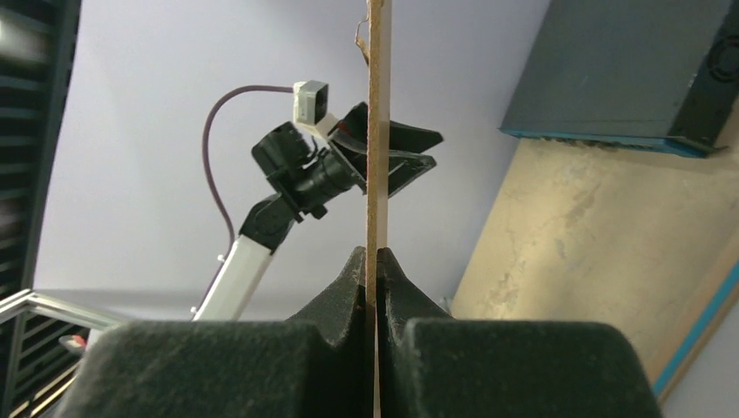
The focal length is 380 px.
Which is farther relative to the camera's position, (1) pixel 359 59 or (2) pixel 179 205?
(2) pixel 179 205

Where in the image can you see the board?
(376, 131)

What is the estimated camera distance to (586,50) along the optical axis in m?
0.504

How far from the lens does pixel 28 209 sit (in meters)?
2.288

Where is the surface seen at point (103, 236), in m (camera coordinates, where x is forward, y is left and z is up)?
(0.865, 0.631, -0.048)

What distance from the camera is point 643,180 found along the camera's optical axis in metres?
0.391

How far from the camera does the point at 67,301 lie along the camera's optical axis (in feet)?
2.968

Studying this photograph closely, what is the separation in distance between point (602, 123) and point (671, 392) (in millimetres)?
274

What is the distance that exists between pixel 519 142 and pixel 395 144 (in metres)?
0.418

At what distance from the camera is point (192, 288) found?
2.936 ft

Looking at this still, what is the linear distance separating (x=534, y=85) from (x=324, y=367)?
70.8 centimetres

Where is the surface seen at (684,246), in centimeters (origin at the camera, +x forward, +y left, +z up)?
(32.1, -26.4, -2.6)

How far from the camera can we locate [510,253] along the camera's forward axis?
2.082 ft

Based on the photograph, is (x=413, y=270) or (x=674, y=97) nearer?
(x=674, y=97)

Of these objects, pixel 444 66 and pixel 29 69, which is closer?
pixel 444 66

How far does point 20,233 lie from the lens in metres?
2.259

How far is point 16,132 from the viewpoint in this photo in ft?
7.122

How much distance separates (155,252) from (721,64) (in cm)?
99.8
